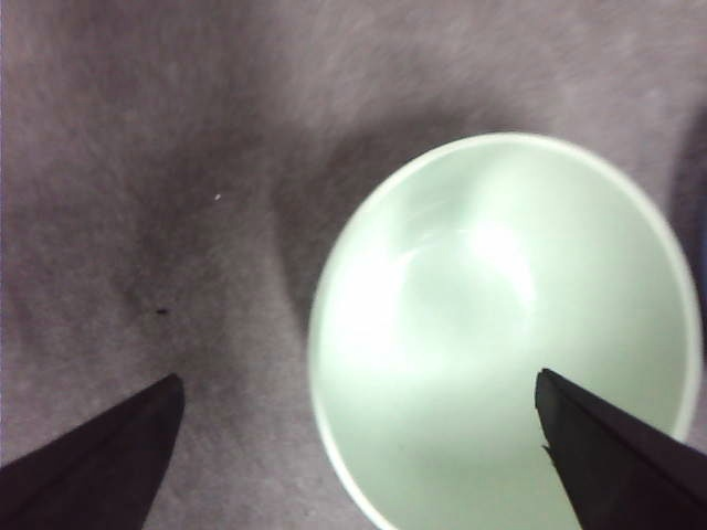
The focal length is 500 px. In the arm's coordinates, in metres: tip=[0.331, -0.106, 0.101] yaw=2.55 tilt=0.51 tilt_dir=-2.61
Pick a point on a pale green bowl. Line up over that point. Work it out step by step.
Pale green bowl: at (506, 256)
Where the gripper would land: (334, 367)
Offset right in the image ≈ 0.079 m
Offset up in the image ≈ 0.041 m
Image right, in the arm's axes = (cos(yaw), sin(yaw)) = (cos(2.55), sin(2.55)) = (-0.830, 0.558)
Image up, in the arm's axes = (-sin(yaw), cos(yaw)) = (-0.558, -0.830)
Move = offset right * image right + offset up * image up = 0.079 * (-0.830, 0.558) + 0.041 * (-0.558, -0.830) = (-0.088, 0.010) m
New position = tip + move = (0.331, -0.106) + (-0.088, 0.010) = (0.243, -0.096) m
Distance to move = sqrt((-0.088)^2 + 0.010^2) = 0.089 m
Already lined up (within 0.02 m)? 0.089 >= 0.02, so no
